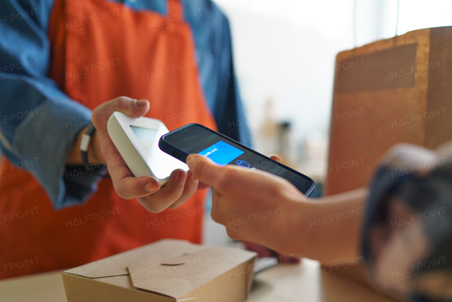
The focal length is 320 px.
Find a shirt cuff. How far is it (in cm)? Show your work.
Position in the image: (55, 150)
Opposite edges: (46, 99), (66, 206)
Span in pixels = sqrt((66 - 46)^2 + (206 - 99)^2) = 109 px
Actual span ≈ 12.1 cm
Depth = focal length * actual span / span in pixels = 320 * 12.1 / 109 = 35.5 cm
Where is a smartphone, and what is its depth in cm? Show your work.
Position in the image: (226, 153)
Opposite edges: (164, 134), (314, 183)
Span in pixels = sqrt((314 - 164)^2 + (183 - 134)^2) = 158 px
Actual span ≈ 13.0 cm
Depth = focal length * actual span / span in pixels = 320 * 13.0 / 158 = 26.3 cm
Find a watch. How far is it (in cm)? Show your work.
Position in the image: (85, 149)
Opposite edges: (88, 126), (96, 174)
Span in pixels = sqrt((96 - 88)^2 + (174 - 126)^2) = 49 px
Actual span ≈ 5.2 cm
Depth = focal length * actual span / span in pixels = 320 * 5.2 / 49 = 34.0 cm
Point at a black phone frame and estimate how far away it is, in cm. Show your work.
Position in the image: (184, 155)
Opposite edges: (160, 137), (314, 182)
Span in pixels = sqrt((314 - 160)^2 + (182 - 137)^2) = 160 px
Actual span ≈ 12.8 cm
Depth = focal length * actual span / span in pixels = 320 * 12.8 / 160 = 25.6 cm
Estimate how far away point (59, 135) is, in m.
0.35
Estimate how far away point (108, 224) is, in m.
0.47
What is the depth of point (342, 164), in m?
0.35
